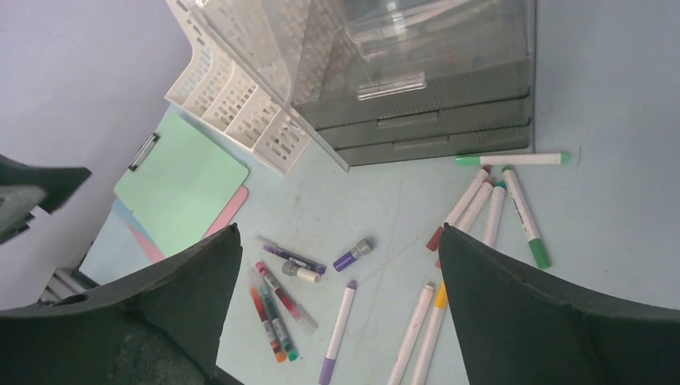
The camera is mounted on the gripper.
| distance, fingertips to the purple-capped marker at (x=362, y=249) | 11.9 in. |
